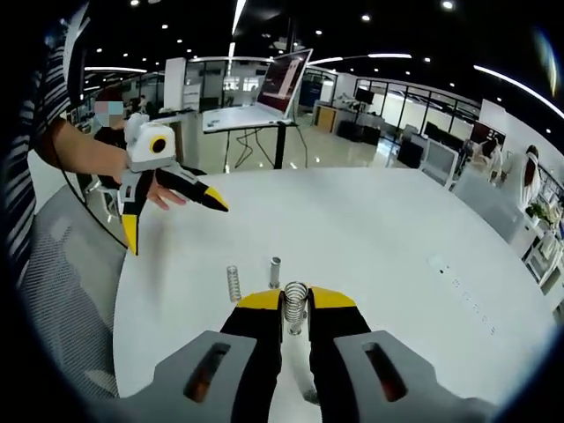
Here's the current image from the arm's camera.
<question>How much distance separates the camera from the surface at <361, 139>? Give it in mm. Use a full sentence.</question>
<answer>The surface at <361, 139> appears at a camera distance of 4498 mm.</answer>
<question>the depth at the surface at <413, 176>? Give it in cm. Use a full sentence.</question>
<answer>The depth of the surface at <413, 176> is 77.0 cm.</answer>
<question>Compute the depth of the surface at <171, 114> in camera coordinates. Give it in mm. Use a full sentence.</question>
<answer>In camera coordinates, the surface at <171, 114> has a depth of 1530 mm.</answer>
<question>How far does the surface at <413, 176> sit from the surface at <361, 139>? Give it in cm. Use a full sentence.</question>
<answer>Between the surface at <361, 139> and the surface at <413, 176>, the distance is 430.0 cm.</answer>
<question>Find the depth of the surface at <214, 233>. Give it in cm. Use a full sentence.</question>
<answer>Seen from the camera, the surface at <214, 233> lies at a depth of 32.2 cm.</answer>
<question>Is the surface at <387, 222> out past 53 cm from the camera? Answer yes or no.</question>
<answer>no</answer>
